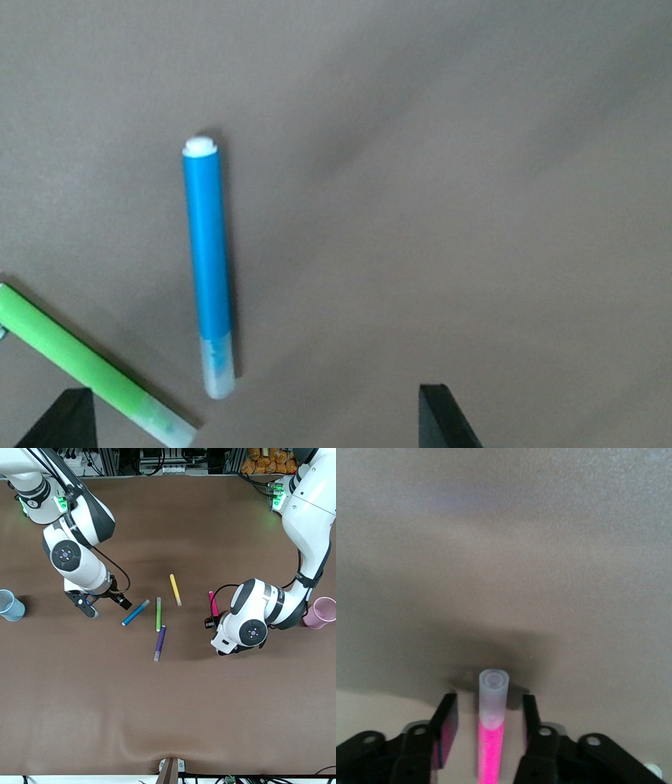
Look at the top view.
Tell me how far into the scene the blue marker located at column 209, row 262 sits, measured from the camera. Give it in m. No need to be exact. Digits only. 0.26
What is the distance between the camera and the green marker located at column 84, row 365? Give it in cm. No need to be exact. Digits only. 27
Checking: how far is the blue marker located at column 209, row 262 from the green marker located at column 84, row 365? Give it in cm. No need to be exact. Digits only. 9
